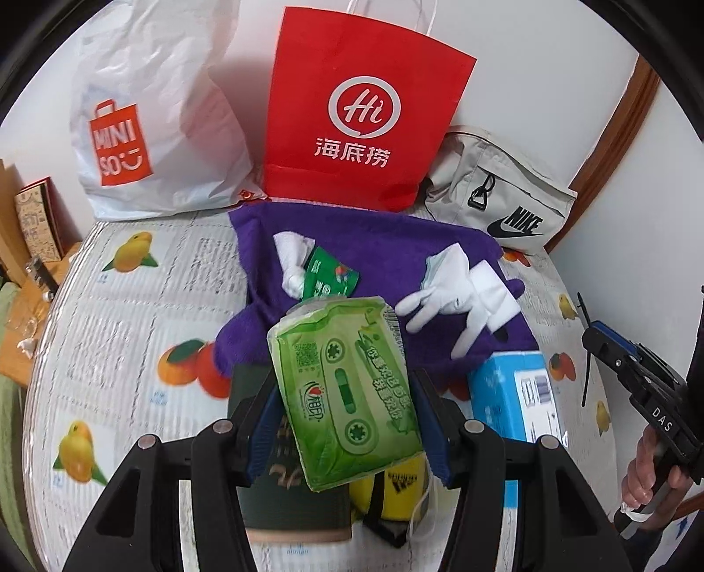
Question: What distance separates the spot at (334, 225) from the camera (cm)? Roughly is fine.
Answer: 32 centimetres

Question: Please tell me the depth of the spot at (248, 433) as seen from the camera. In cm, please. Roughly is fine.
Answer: 7 centimetres

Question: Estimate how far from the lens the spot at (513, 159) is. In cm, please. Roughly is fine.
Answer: 32 centimetres

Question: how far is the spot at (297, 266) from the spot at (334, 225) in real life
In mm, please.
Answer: 87 millimetres

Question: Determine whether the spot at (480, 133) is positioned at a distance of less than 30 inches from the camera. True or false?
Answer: True

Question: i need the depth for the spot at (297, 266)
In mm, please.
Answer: 269 millimetres

